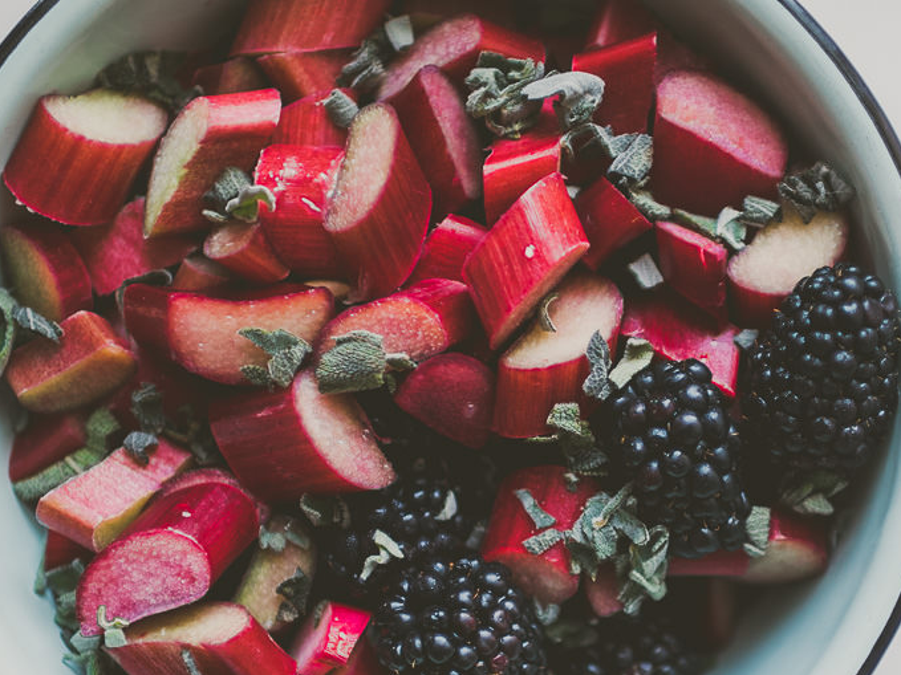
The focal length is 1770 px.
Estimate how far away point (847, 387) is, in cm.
26.4
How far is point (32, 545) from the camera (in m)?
0.288
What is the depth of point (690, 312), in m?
0.292
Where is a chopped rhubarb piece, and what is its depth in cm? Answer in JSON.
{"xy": [224, 328], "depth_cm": 27.6}
